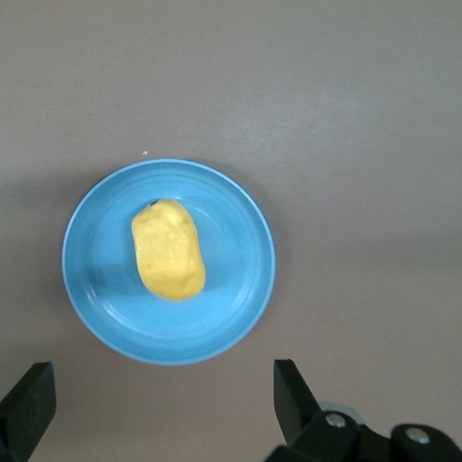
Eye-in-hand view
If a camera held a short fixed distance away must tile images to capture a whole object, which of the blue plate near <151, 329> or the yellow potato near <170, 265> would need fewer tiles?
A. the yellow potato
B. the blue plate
A

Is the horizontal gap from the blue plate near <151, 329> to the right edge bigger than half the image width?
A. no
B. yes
B

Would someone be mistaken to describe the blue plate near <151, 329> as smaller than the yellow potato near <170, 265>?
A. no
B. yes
B

